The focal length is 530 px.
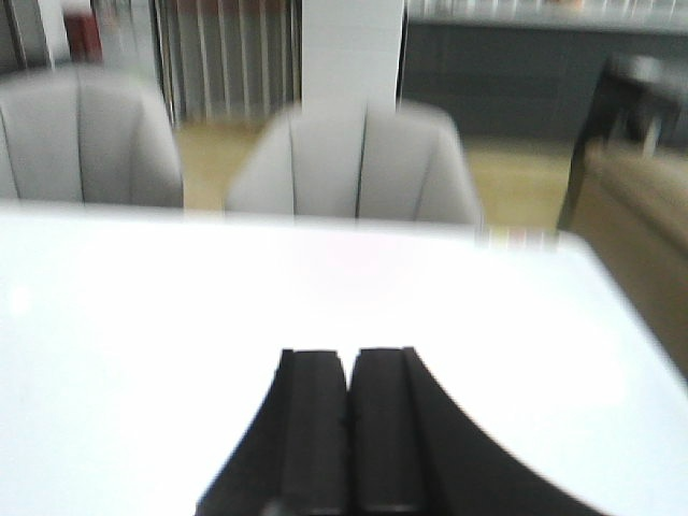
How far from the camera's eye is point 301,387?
0.103 m

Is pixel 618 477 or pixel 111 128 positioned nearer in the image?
pixel 618 477

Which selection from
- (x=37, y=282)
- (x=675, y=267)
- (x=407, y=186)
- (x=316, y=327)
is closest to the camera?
(x=316, y=327)

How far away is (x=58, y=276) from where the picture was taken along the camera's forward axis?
2.403ft

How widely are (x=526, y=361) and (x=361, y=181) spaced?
0.544 m

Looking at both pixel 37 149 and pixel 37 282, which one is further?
pixel 37 149

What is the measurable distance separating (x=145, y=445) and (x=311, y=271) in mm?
339

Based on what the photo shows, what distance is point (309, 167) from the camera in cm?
104.5

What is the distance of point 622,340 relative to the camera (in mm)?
661

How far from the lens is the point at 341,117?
3.449ft

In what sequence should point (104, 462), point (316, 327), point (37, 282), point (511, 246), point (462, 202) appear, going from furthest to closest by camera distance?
point (462, 202)
point (511, 246)
point (37, 282)
point (316, 327)
point (104, 462)

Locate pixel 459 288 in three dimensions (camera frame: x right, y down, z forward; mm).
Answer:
(167, 61, 744)

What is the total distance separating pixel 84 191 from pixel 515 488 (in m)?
1.292

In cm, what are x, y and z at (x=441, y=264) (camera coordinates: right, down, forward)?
(15.3, 3.0, 80.2)

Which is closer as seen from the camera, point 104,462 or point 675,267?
point 104,462

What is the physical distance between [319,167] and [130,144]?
0.422 metres

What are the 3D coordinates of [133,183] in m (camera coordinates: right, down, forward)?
(-0.447, -0.135, 1.152)

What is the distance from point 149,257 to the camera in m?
0.787

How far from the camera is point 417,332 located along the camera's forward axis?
2.150 ft

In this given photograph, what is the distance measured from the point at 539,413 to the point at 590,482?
0.082 meters

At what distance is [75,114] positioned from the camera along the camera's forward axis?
1.174 meters

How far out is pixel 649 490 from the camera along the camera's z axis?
47.8 cm

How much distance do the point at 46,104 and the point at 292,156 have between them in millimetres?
566
